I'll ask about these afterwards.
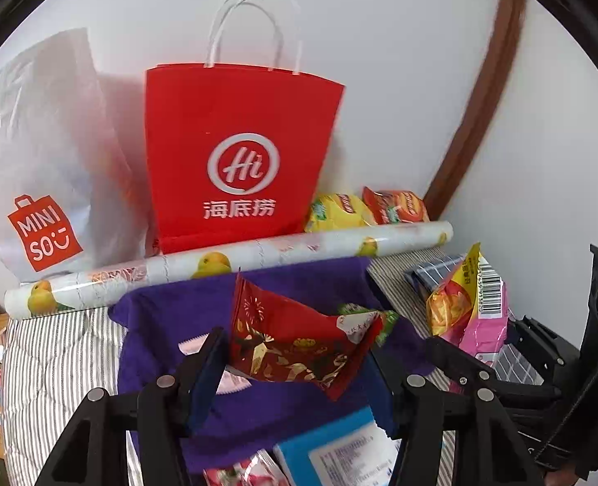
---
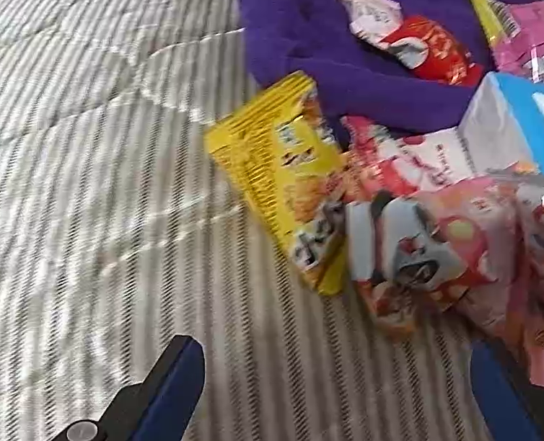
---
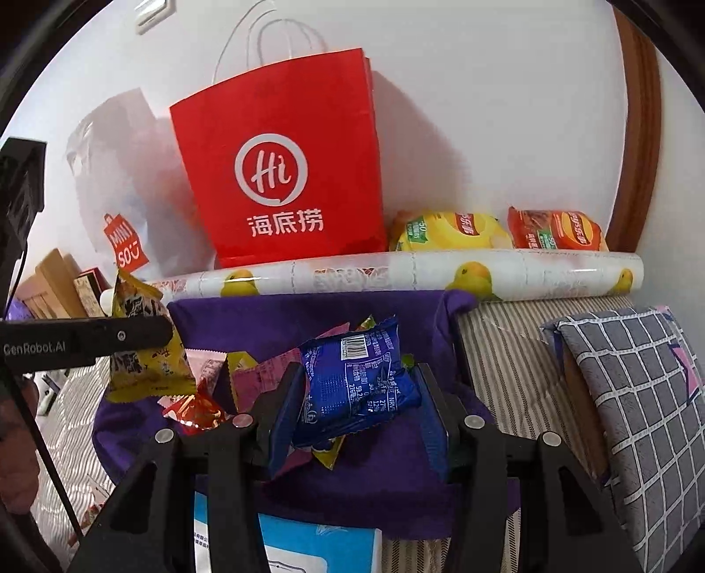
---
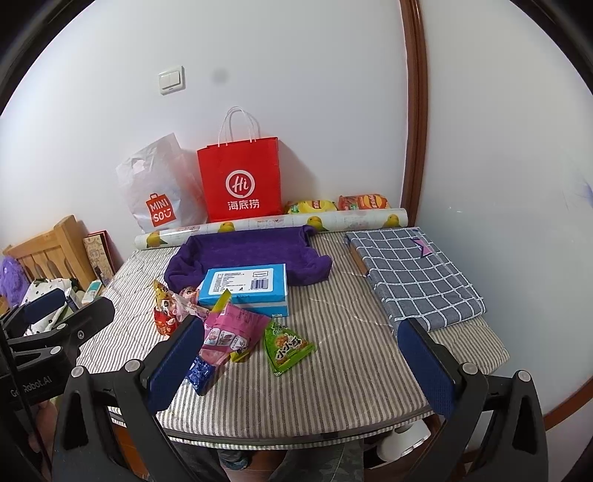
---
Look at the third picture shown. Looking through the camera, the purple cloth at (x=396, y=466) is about 158 mm away.
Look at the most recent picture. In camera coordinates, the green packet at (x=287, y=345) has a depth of 305 mm.
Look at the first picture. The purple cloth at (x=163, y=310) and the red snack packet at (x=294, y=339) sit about 246 mm from each other.
